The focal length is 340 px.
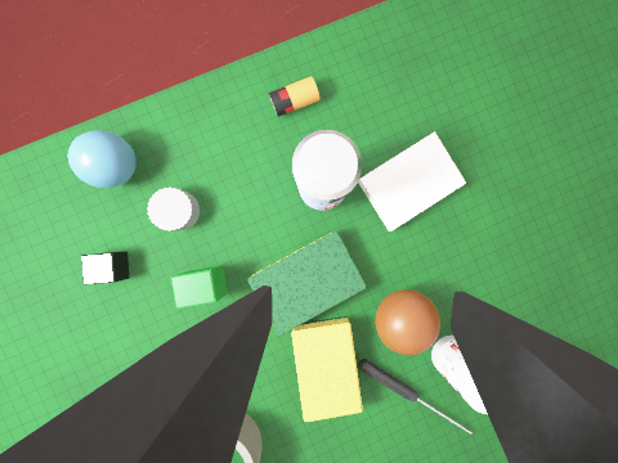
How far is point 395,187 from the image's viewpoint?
1.198 ft

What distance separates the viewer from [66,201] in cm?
39.0

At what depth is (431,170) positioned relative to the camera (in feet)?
1.196

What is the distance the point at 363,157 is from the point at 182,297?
0.242 meters

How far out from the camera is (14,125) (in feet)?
4.264

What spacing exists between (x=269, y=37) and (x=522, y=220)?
47.88 inches

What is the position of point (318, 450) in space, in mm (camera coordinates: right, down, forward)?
(13, 249, 386)

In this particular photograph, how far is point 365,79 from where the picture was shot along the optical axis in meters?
0.386

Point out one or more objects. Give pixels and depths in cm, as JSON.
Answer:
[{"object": "ball", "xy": [407, 322], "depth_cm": 32.1}, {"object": "block", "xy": [198, 287], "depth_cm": 34.1}, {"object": "battery", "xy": [294, 97], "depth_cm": 36.2}, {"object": "box", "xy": [411, 181], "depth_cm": 36.5}, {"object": "can", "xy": [326, 169], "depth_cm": 25.2}, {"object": "cap", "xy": [173, 210], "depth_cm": 36.3}]

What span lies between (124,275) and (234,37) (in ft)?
3.915

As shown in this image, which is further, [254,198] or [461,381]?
[254,198]

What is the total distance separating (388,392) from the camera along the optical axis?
0.385 metres

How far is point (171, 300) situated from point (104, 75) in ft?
4.118

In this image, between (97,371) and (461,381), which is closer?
(461,381)

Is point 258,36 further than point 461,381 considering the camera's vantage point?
Yes

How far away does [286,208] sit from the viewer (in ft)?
1.270

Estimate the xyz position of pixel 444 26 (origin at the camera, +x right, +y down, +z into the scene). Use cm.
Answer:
(15.9, -23.9, 38.4)

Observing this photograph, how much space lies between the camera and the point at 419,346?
32.3cm
